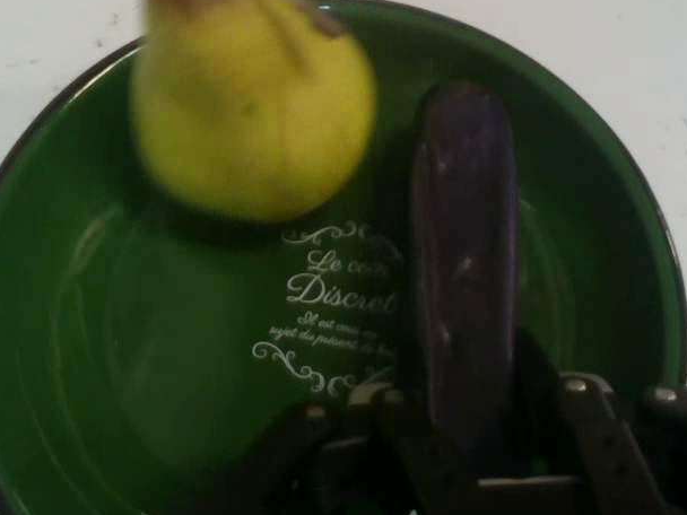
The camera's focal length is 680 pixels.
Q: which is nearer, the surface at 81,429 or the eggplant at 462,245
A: Between the surface at 81,429 and the eggplant at 462,245, the one more in the foreground is the eggplant at 462,245.
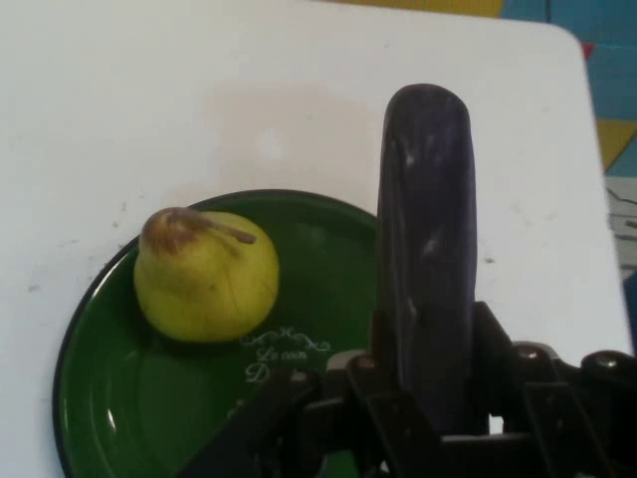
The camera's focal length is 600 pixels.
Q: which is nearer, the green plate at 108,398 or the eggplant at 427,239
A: Between the green plate at 108,398 and the eggplant at 427,239, the one more in the foreground is the eggplant.
